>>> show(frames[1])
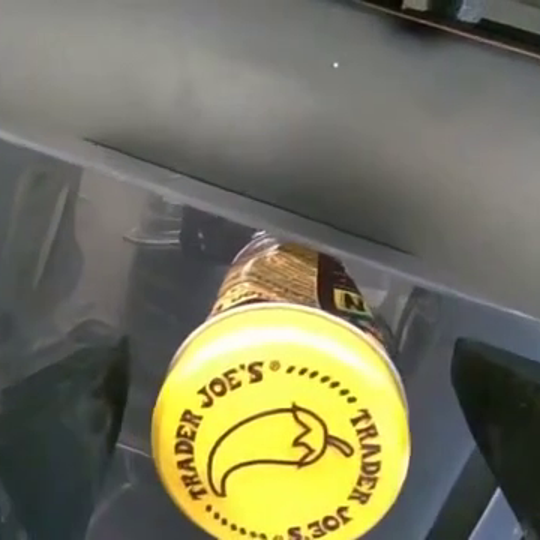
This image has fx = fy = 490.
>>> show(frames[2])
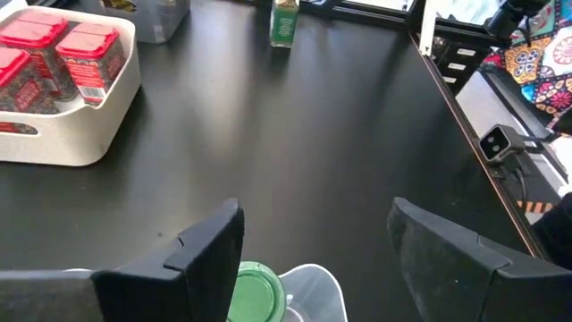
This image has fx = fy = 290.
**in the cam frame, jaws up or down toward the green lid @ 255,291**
down

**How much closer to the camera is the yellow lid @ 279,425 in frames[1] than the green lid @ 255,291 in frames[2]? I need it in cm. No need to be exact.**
8

